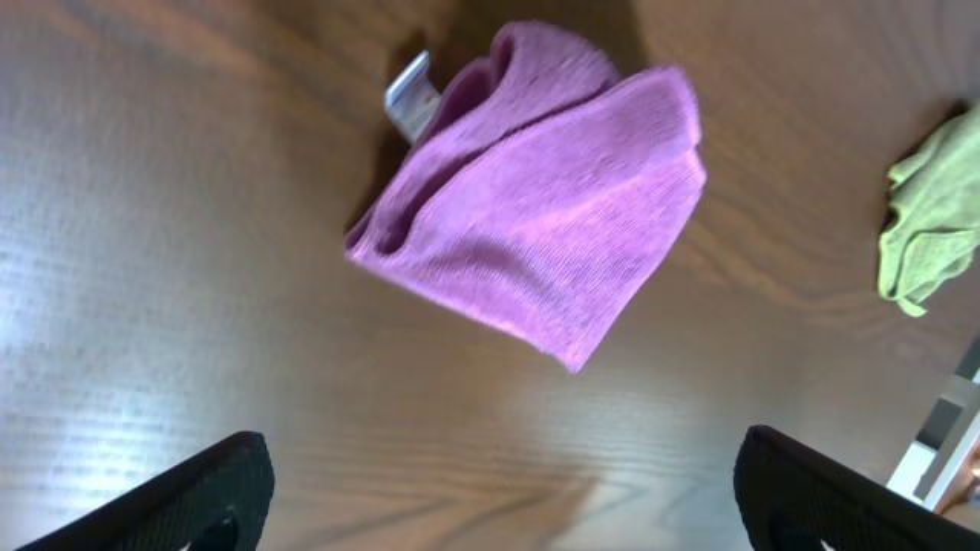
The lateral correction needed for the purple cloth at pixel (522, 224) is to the right.
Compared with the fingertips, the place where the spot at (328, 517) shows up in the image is lower.
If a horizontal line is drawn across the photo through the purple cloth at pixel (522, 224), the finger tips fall below it.
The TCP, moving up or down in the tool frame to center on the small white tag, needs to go 5 cm up.
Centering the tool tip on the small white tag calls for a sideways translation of 3 cm to the left.
